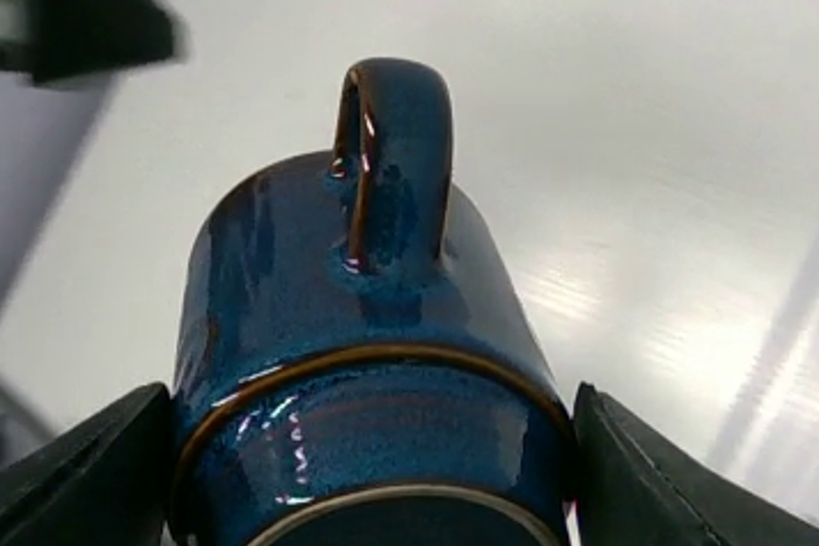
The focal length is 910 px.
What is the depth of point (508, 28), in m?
0.57
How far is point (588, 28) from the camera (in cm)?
53.4
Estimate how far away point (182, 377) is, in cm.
13.5
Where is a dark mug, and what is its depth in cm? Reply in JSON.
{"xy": [377, 439], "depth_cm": 11.4}
